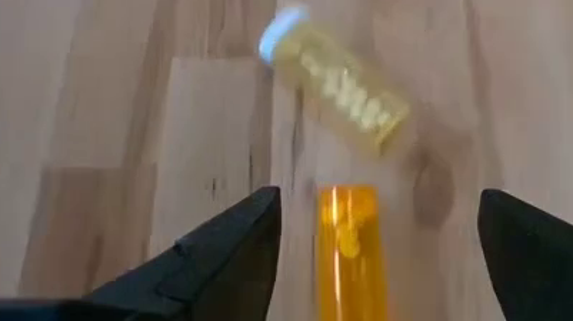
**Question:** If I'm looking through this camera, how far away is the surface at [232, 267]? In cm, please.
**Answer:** That's 7.4 cm.

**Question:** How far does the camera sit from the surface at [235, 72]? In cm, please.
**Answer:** Estimated at 20.4 cm.

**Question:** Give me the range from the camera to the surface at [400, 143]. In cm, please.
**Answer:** I'd say 19.1 cm.

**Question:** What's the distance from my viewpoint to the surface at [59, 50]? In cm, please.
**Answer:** The surface at [59, 50] sits about 21.0 cm away.

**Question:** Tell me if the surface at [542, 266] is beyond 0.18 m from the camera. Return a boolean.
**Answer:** False

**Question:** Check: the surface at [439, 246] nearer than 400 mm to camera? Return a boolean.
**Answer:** True

